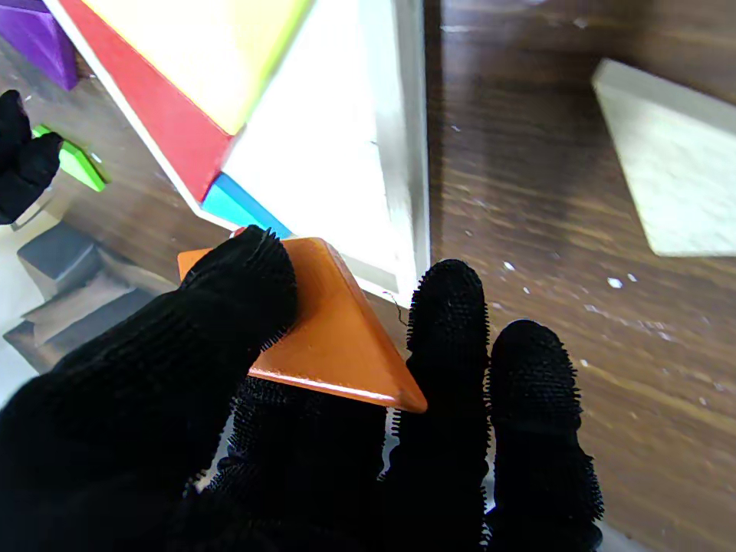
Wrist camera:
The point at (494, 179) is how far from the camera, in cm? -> 13.2
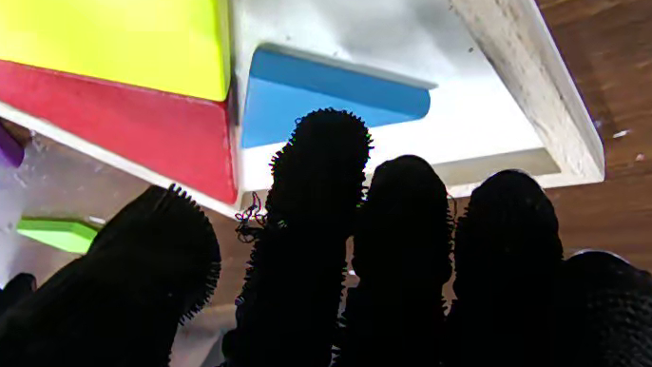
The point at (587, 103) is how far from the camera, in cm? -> 13.9
